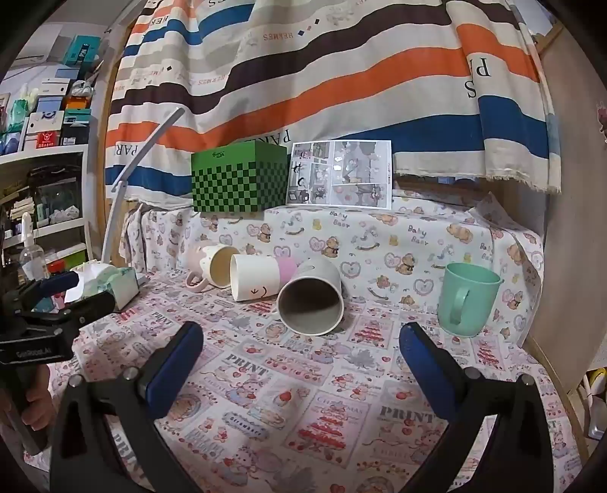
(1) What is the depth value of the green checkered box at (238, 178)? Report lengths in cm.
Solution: 40.1 cm
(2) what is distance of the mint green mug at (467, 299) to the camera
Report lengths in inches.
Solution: 9.2 in
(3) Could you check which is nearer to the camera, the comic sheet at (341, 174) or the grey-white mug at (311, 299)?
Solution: the grey-white mug
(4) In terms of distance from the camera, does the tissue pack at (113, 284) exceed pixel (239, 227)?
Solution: no
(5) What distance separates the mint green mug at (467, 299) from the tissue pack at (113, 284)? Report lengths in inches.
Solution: 20.5 in
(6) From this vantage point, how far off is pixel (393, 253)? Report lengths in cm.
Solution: 35.6 cm
